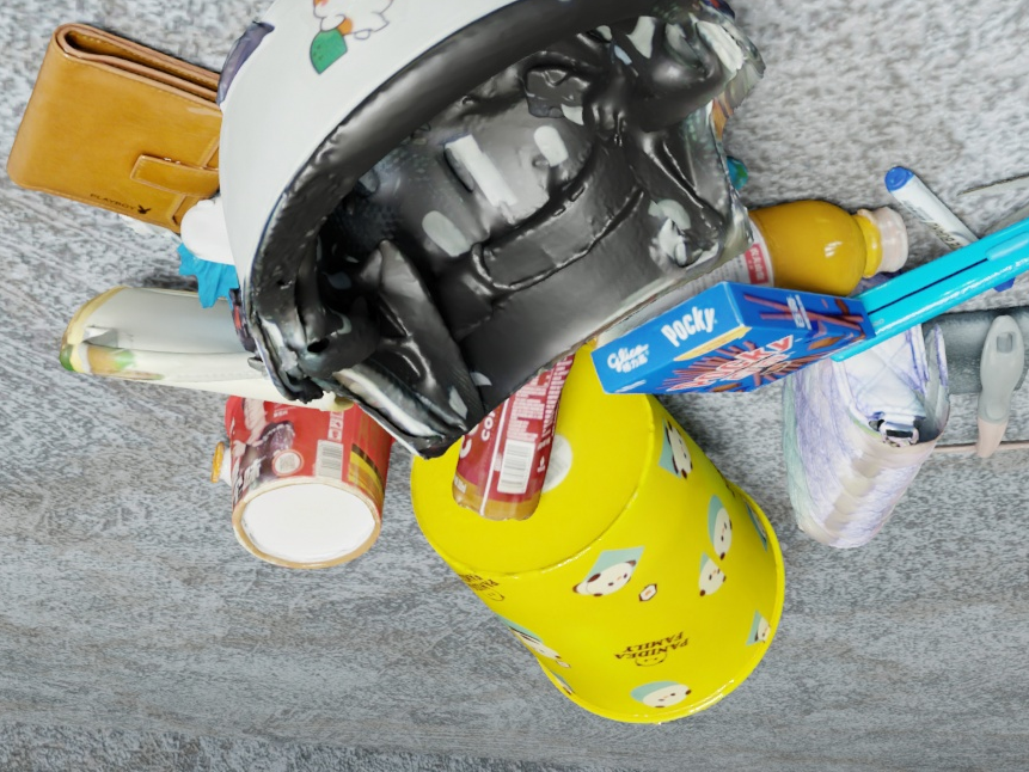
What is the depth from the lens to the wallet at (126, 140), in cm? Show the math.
Opposite edges: (20, 121), (217, 187)
True size parallel to the image plane ≈ 11.1 cm
Size in the image = √((217 − 20)² + (187 − 121)²) = 208 px
Focal length ≈ 1100 px
Distance from the camera = focal length × true size ÷ size in the image = 1100 × 11.1 ÷ 208 = 58.7 cm
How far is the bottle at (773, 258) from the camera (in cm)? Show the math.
Opposite edges: (615, 323), (905, 262)
True size parallel to the image plane ≈ 17.0 cm
Size in the image = √((905 − 615)² + (323 − 262)²) = 296 px
Distance from the camera = focal length × true size ÷ size in the image = 1100 × 17.0 ÷ 296 = 63.2 cm
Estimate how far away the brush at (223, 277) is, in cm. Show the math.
Opposite edges: (192, 278), (739, 159)
True size parallel to the image plane ≈ 31.7 cm
Size in the image = √((739 − 192)² + (278 − 159)²) = 560 px
Distance from the camera = focal length × true size ÷ size in the image = 1100 × 31.7 ÷ 560 = 62.3 cm
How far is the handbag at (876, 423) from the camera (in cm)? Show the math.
Opposite edges: (865, 350), (865, 542)
True size parallel to the image plane ≈ 12.8 cm
Size in the image = 542 − 350 = 192 px
Distance from the camera = focal length × true size ÷ size in the image = 1100 × 12.8 ÷ 192 = 73.3 cm
